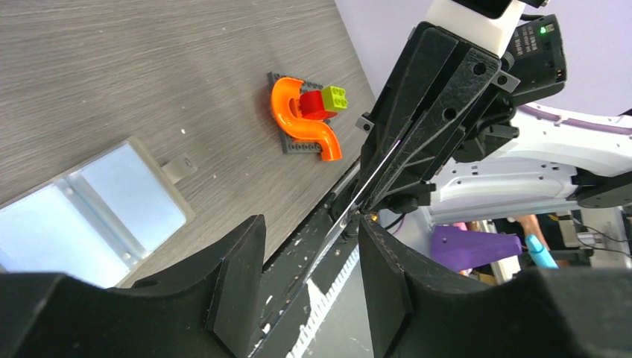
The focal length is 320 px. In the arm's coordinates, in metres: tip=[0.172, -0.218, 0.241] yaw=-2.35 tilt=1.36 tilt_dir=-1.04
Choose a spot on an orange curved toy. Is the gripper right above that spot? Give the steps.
Orange curved toy: pixel (305, 130)
Spot straight below the gripper: (121, 258)
Error right in the image ≈ 0.215 m
Error up in the image ≈ 0.214 m
Image right, in the arm's axes = (cos(yaw), sin(yaw)) = (cos(-2.35), sin(-2.35)) = (-0.703, -0.711)
Image up, in the arm's axes = (-sin(yaw), cos(yaw)) = (0.711, -0.703)
Move = error right · image right + error up · image up = 0.215 · (-0.703, -0.711) + 0.214 · (0.711, -0.703) = (0.001, -0.303) m
Target = tip + move = (0.172, -0.218) + (0.001, -0.303) = (0.173, -0.521) m
Length of the move = √(0.001² + (-0.303)²) = 0.303 m
Lined up (within 0.02 m)? 0.303 ≥ 0.02, so no
